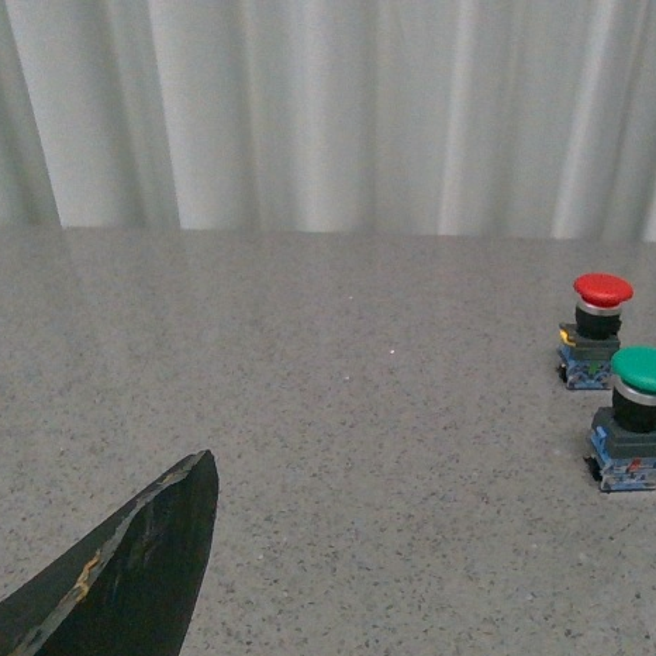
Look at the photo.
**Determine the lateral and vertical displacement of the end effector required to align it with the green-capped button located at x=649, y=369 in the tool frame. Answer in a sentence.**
Move the gripper 12.0 centimeters right and 8.2 centimeters down.

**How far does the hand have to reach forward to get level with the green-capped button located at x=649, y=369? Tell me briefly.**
15.6 centimeters or so.

